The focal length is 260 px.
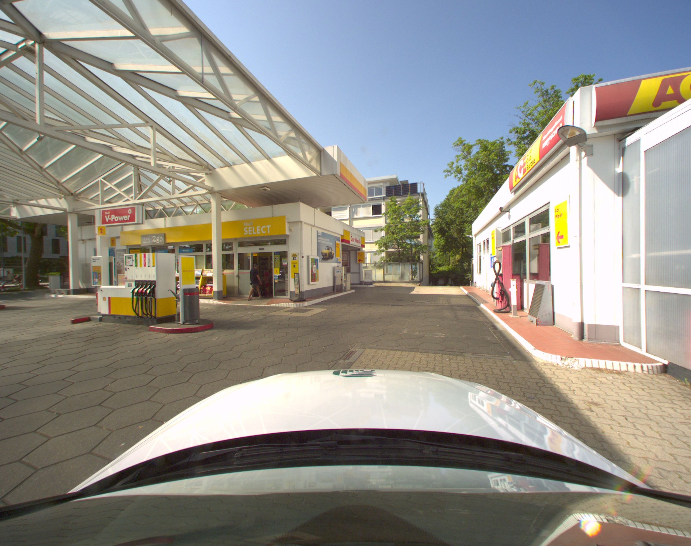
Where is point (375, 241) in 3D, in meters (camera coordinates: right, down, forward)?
(2.80, -3.32, 29.02)

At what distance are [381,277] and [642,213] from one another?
2489 cm

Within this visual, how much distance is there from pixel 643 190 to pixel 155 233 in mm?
18066

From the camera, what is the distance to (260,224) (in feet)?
38.4

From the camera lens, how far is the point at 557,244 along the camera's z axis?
555cm

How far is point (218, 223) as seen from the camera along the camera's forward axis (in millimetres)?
11864

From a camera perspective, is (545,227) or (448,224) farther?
(448,224)

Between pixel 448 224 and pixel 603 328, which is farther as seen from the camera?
pixel 448 224

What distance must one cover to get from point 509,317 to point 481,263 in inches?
407

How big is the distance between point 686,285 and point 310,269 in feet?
35.3

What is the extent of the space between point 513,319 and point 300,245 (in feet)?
27.6

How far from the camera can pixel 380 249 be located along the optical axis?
2879 centimetres

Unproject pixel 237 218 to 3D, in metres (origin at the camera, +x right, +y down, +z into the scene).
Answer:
(-5.39, -2.47, 12.30)

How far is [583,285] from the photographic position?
4.63 meters

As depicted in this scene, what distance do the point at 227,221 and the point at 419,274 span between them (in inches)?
696

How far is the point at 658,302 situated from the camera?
14.0 feet

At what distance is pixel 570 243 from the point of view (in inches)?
188

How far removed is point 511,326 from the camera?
5.85m

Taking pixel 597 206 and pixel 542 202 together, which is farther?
pixel 542 202

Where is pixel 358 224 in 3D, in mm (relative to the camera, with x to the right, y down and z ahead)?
(937, -5284, 29672)

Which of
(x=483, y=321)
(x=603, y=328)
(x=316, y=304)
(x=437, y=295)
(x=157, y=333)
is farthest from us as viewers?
(x=437, y=295)

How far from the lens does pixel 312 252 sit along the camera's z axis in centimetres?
1261

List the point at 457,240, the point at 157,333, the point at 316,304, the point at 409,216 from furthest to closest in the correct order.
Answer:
the point at 457,240 → the point at 409,216 → the point at 316,304 → the point at 157,333
